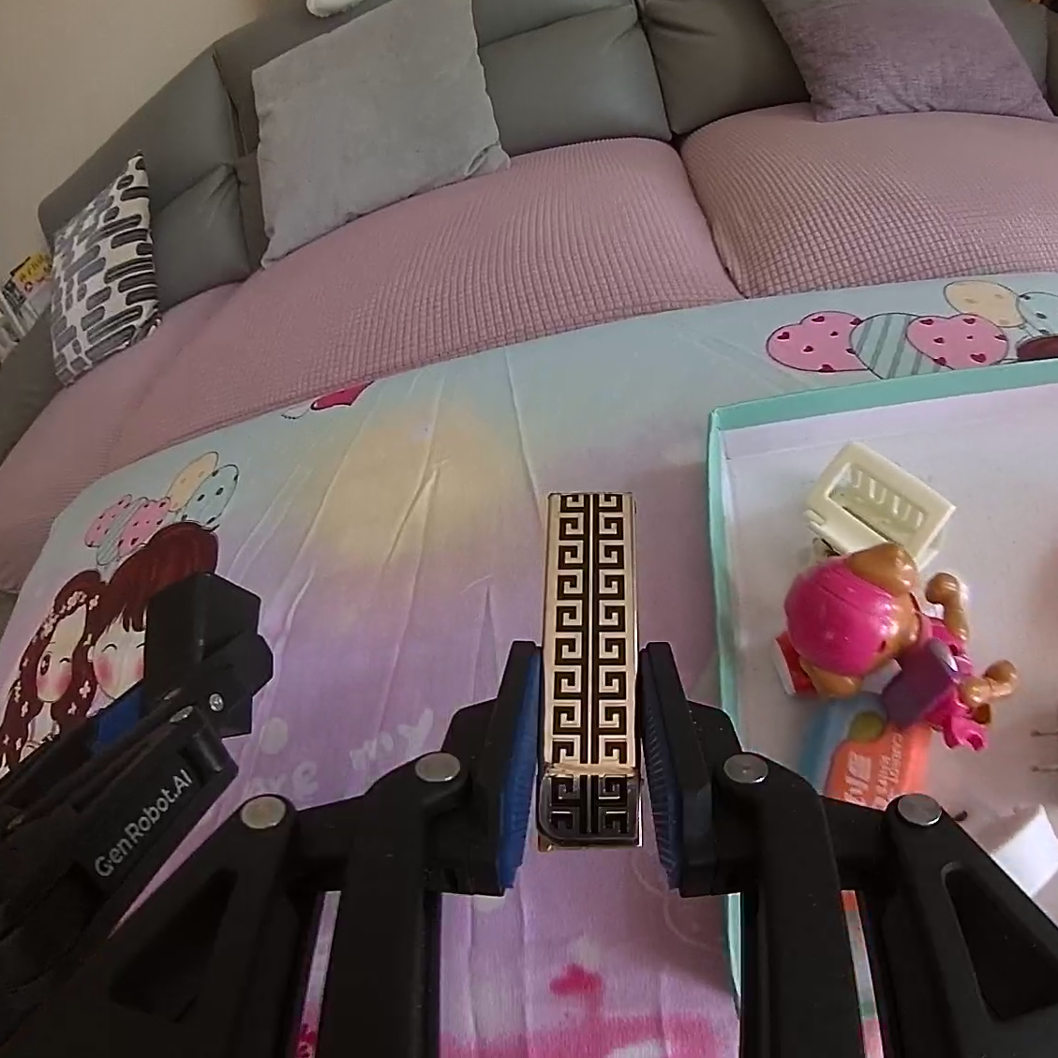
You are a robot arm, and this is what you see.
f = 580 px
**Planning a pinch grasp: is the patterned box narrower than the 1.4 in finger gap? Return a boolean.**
True

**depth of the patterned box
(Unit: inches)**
4.5

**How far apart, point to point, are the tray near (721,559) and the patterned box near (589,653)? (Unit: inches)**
4.0

